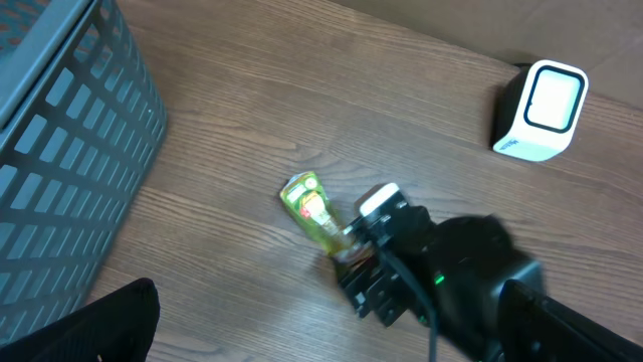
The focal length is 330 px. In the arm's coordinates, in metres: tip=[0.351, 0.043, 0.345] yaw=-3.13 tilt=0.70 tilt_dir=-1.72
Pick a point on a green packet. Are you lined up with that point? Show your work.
Green packet: pixel (302, 194)
Where the gripper would land if it went straight down: (285, 268)
Error right in the image: about 0.017 m
Error up in the image: about 0.090 m
Image right, in the arm's axes = (cos(yaw), sin(yaw)) = (cos(-3.13), sin(-3.13)) = (-1.000, -0.012)
Image up, in the arm's axes = (-sin(yaw), cos(yaw)) = (0.012, -1.000)
Move = error right * image right + error up * image up = 0.017 * (-1.000, -0.012) + 0.090 * (0.012, -1.000) = (-0.016, -0.090) m
Target = tip + move = (0.351, 0.043) + (-0.016, -0.090) = (0.335, -0.047) m
Distance to move = sqrt((-0.016)^2 + (-0.090)^2) = 0.091 m
Lined up (within 0.02 m)? 0.091 >= 0.02, so no
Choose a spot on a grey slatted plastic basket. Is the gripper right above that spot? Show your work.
Grey slatted plastic basket: pixel (83, 116)
Where the gripper would land if it went straight down: (285, 268)
Error right in the image: about -0.167 m
Error up in the image: about 0.118 m
Image right, in the arm's axes = (cos(yaw), sin(yaw)) = (cos(-3.13), sin(-3.13)) = (-1.000, -0.012)
Image up, in the arm's axes = (-sin(yaw), cos(yaw)) = (0.012, -1.000)
Move = error right * image right + error up * image up = -0.167 * (-1.000, -0.012) + 0.118 * (0.012, -1.000) = (0.168, -0.116) m
Target = tip + move = (0.351, 0.043) + (0.168, -0.116) = (0.519, -0.073) m
Distance to move = sqrt(0.168^2 + (-0.116)^2) = 0.204 m
Lined up (within 0.02 m)? 0.204 >= 0.02, so no
